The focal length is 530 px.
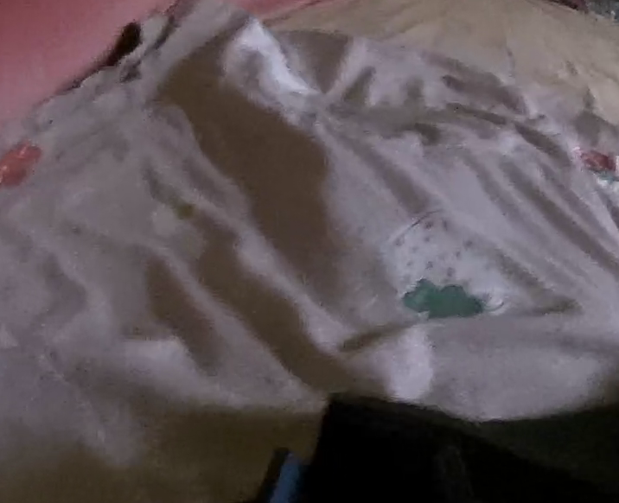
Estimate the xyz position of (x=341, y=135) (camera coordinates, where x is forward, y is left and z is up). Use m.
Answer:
(0.308, -0.018, 0.069)

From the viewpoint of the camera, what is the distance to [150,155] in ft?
1.088

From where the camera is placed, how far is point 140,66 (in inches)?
16.45

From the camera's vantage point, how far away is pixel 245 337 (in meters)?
0.204

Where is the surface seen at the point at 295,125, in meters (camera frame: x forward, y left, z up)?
(0.309, 0.009, 0.074)

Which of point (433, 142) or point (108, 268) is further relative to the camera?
point (433, 142)

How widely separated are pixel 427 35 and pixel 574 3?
0.883 meters

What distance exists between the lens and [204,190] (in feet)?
0.997

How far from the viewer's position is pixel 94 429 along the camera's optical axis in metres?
0.164

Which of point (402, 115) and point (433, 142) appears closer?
point (433, 142)

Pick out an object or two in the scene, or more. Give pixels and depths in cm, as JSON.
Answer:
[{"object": "sheet", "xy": [189, 270], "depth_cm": 24.5}]

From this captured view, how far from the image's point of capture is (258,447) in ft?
0.523

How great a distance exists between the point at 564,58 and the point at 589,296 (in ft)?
2.129

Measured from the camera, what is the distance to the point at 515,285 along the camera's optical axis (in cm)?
24.0

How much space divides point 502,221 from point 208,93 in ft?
0.723

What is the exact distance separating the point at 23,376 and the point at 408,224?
0.616ft

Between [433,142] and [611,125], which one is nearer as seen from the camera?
[433,142]

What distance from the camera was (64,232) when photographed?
26.5 centimetres
